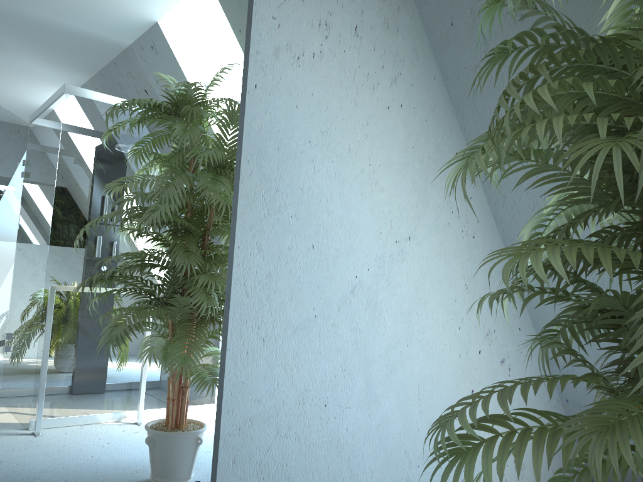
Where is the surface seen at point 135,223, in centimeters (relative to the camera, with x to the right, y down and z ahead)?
(-49, -5, 146)

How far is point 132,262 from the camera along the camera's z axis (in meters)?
1.45

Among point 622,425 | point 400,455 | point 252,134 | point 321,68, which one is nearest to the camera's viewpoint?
point 622,425

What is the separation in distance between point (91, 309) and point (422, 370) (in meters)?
1.25

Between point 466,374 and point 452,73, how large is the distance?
1.22m

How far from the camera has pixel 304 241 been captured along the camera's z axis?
1.78m

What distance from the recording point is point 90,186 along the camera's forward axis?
139 centimetres

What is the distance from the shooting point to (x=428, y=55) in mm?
2188

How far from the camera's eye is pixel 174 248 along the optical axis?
1524 mm

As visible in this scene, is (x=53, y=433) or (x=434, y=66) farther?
(x=434, y=66)

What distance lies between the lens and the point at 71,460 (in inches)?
53.0

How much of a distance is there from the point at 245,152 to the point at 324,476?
1064mm

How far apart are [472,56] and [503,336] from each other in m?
1.19

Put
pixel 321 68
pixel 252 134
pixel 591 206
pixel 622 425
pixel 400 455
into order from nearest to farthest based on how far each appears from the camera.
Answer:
pixel 622 425 → pixel 591 206 → pixel 252 134 → pixel 321 68 → pixel 400 455

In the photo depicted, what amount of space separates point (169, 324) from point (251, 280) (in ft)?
0.90

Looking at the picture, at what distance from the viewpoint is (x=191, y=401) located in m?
1.54

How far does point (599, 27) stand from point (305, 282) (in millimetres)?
1225

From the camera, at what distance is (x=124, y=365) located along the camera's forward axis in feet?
4.70

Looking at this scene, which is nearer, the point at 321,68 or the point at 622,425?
the point at 622,425

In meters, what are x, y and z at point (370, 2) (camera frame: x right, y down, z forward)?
(0.17, -0.86, 2.00)

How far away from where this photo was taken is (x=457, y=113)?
7.47 ft

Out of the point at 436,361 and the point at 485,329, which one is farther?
the point at 485,329

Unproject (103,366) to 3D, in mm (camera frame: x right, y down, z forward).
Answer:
(-547, 315, 1399)
